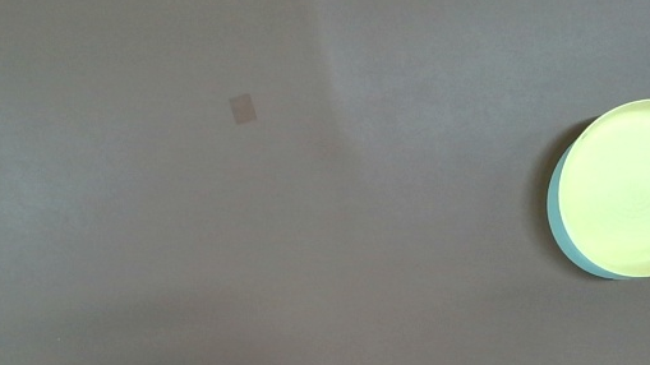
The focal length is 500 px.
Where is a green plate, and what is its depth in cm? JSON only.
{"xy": [558, 215], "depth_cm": 53.3}
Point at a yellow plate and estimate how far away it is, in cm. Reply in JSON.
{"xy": [634, 188], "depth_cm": 54.2}
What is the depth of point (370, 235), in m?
0.56
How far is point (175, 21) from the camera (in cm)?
53.2
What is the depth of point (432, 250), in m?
0.56
